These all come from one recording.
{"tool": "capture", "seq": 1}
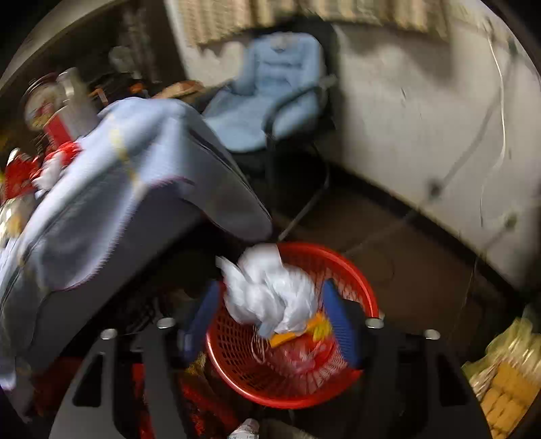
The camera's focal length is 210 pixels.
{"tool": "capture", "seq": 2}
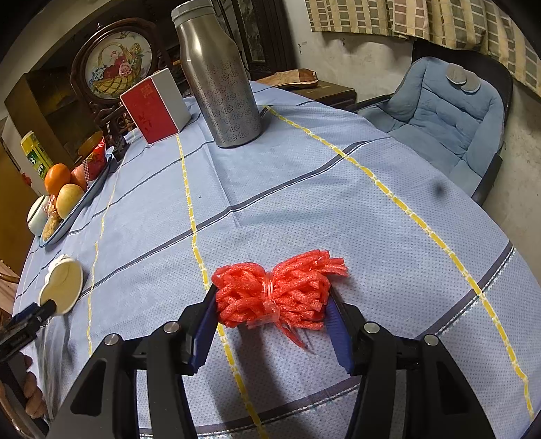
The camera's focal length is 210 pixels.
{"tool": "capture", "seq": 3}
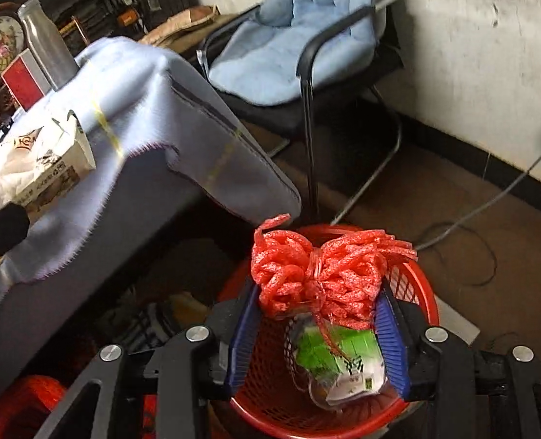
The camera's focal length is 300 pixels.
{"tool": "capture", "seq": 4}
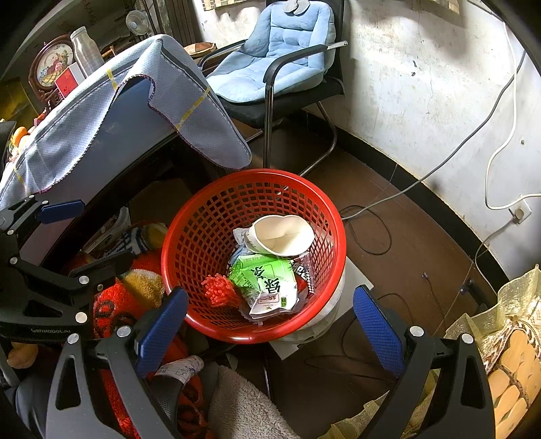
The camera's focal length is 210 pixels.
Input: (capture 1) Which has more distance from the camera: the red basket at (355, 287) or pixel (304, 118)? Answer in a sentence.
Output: For pixel (304, 118) versus the red basket at (355, 287), the deeper object is pixel (304, 118).
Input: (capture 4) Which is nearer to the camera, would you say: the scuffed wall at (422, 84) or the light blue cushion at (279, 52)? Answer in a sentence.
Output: Of the scuffed wall at (422, 84) and the light blue cushion at (279, 52), the lower depth value goes to the scuffed wall.
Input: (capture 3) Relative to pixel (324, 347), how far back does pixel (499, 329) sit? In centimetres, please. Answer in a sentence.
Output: With pixel (324, 347) set to zero depth, pixel (499, 329) sits at 30.6 cm.
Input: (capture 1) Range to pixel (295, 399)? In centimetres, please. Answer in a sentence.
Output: Pixel (295, 399) appears at a camera distance of 16.7 cm.
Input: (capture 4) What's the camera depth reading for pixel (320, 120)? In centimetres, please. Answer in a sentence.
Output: The depth of pixel (320, 120) is 102.0 cm.
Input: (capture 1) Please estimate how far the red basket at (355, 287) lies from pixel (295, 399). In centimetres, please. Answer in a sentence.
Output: Measured point to point, the red basket at (355, 287) and pixel (295, 399) are 15.6 cm apart.
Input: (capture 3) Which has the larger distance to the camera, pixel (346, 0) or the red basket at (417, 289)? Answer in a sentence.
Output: Given pixel (346, 0) and the red basket at (417, 289), the farther one from the lens is pixel (346, 0).
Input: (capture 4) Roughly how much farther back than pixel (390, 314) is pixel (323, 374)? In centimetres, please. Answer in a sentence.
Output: With pixel (390, 314) set to zero depth, pixel (323, 374) sits at 50.7 cm.
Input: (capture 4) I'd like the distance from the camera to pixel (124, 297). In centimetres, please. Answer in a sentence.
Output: Along the camera's viewing axis, pixel (124, 297) is 19.0 cm out.
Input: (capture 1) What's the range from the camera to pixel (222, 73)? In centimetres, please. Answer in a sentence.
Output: The depth of pixel (222, 73) is 110.3 cm.
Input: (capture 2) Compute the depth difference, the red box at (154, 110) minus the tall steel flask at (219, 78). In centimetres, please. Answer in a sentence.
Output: Compared with the tall steel flask at (219, 78), the red box at (154, 110) is farther from the lens by 14.1 cm.
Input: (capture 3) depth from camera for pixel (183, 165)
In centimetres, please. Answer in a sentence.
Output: Pixel (183, 165) sits 22.4 cm from the camera.
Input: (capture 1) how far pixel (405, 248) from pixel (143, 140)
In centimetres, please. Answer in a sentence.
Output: From pixel (405, 248) to pixel (143, 140) it is 102.1 cm.
